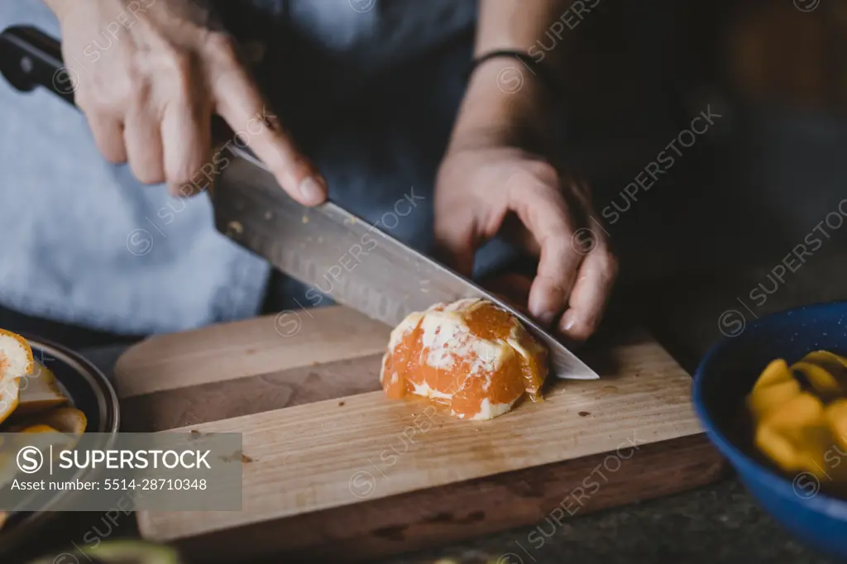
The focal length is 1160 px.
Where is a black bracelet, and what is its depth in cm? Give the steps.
Position in the image: (528, 66)
Edges: (477, 57), (563, 89)
Size in the image = sqrt((563 - 477)^2 + (89 - 57)^2) = 92 px
Actual size: about 5.2 cm
Depth = focal length * actual size / size in the image = 1160 * 5.2 / 92 = 65.6 cm
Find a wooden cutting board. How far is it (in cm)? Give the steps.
Position in the image: (399, 450)
Edges: (124, 428), (716, 454)
Size in the image = sqrt((716 - 124)^2 + (454 - 428)^2) = 593 px
Actual size: about 25.9 cm
Depth = focal length * actual size / size in the image = 1160 * 25.9 / 593 = 50.7 cm
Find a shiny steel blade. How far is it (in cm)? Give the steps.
Position in the image: (348, 256)
Edges: (216, 192), (595, 375)
Size in the image = sqrt((595 - 216)^2 + (375 - 192)^2) = 421 px
Actual size: about 20.7 cm
Depth = focal length * actual size / size in the image = 1160 * 20.7 / 421 = 57.0 cm
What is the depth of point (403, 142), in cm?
67.5
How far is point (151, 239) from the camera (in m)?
0.641
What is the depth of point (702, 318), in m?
0.622
